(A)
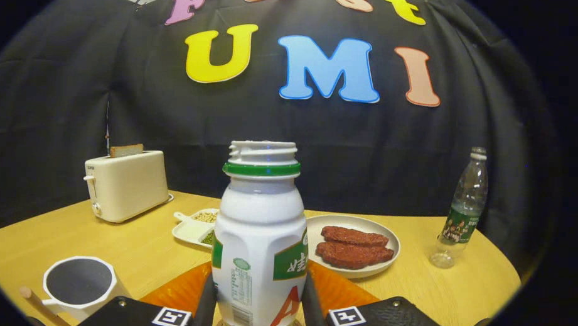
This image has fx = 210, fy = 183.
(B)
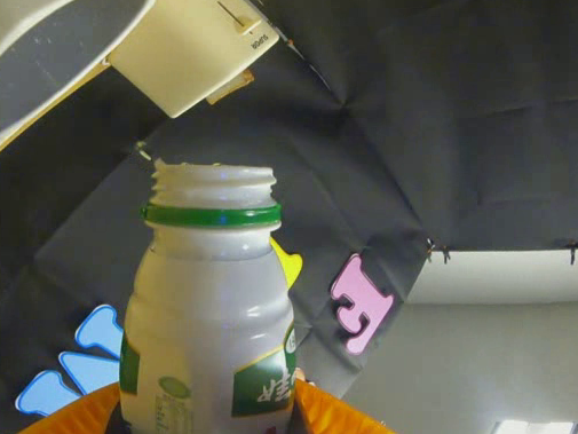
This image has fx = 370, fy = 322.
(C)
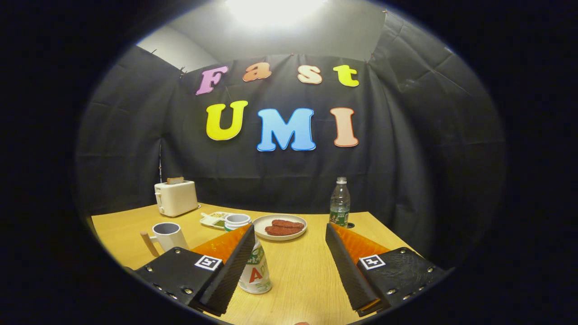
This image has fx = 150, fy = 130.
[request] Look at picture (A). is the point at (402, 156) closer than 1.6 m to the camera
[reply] Yes
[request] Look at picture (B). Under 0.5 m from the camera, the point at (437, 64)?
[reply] No
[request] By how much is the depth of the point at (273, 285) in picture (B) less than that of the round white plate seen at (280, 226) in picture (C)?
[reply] 0.396 m
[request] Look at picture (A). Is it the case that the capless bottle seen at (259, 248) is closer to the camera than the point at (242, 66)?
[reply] Yes
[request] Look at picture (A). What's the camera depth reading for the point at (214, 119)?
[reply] About 0.739 m
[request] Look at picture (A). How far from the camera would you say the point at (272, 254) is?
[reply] About 0.085 m
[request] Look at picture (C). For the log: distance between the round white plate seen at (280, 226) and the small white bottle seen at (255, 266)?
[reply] About 0.343 m
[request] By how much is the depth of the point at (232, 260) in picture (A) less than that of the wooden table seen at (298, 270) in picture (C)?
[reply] 0.174 m
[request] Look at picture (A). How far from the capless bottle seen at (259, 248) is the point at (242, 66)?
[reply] About 0.790 m
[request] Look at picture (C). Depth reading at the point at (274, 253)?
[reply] About 0.345 m
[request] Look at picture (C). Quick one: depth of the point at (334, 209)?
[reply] About 0.417 m
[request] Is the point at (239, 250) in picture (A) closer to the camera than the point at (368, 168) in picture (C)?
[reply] Yes
